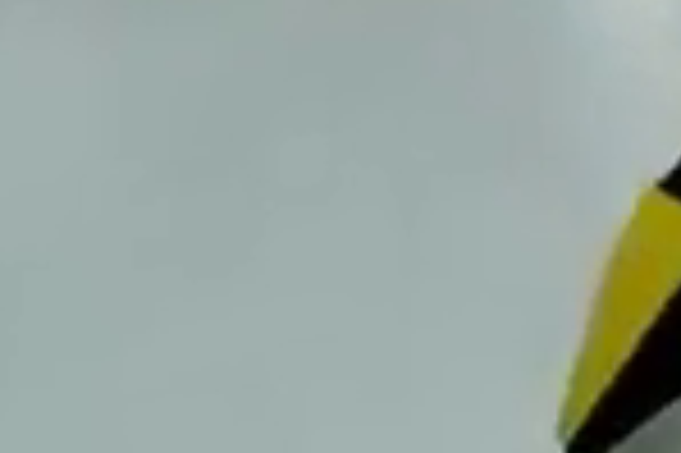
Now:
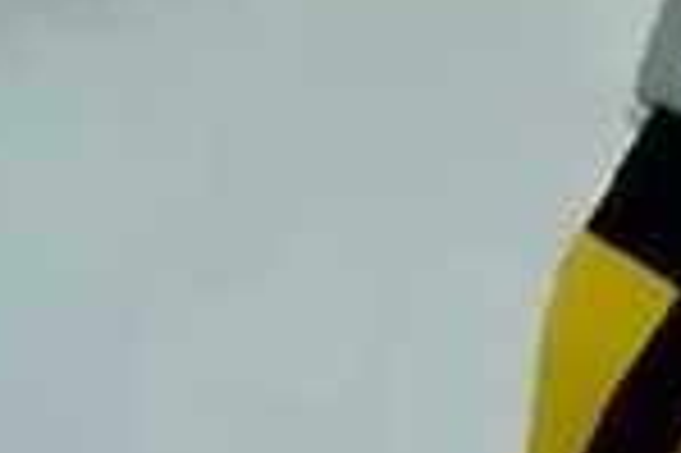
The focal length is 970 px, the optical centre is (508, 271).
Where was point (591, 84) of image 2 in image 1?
[584, 157]
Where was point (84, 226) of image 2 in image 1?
[83, 160]
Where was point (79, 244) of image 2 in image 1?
[77, 175]
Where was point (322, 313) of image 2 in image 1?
[313, 288]
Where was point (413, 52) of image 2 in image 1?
[421, 89]
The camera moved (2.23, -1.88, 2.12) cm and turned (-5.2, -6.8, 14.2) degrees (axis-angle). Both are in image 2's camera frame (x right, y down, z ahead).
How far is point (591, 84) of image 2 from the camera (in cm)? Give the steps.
In image 1: (584, 157)
Lens distortion: small
Corrected for the turn = (584, 157) rotated by (5.2, 6.8, -14.2) degrees = (660, 35)
Disparity in x = 660 - 591 = 69 px
Pixels from centre = 660 - 508 = 152 px
Depth = (focal length * move right - pixels from centre * move ahead) / disparity = (970 * 2.23 - 152 * 2.12) / 69 = (2163.1 - 322.24) / 69 = 1840.86 / 69 = 26.7 cm
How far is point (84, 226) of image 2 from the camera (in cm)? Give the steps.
In image 1: (83, 160)
Lens distortion: too large to triangulate
Depth ~ 28.9 cm
